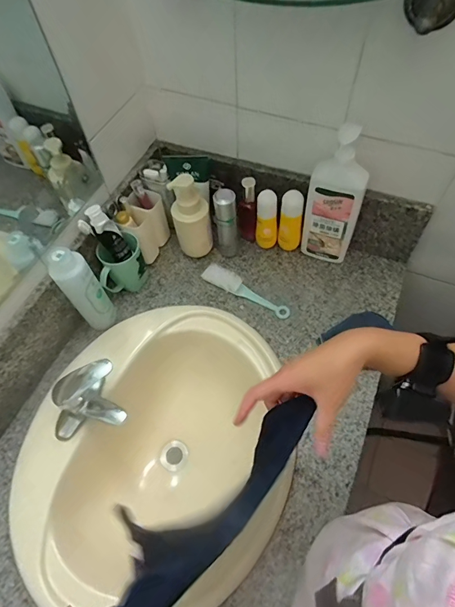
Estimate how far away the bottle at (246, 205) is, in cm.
79.6
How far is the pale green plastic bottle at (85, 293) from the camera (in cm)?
68.9
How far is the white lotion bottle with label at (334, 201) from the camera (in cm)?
70.7
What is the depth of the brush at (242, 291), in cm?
77.8
